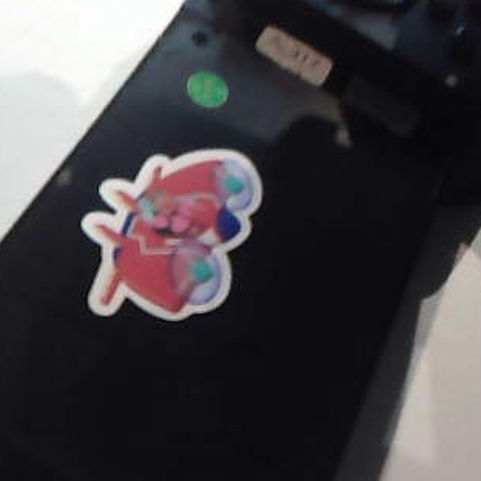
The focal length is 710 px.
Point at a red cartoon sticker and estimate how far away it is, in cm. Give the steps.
Location: (171, 234)
Edge pixels: (85, 235), (248, 235)
Apparent size = 248 − 85 = 163 px
True size ≈ 3.6 cm
Depth = focal length × true size ÷ apparent size = 710 × 3.6 ÷ 163 = 15.7 cm
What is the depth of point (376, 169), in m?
0.171
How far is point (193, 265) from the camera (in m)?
0.149
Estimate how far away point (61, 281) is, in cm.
14.1
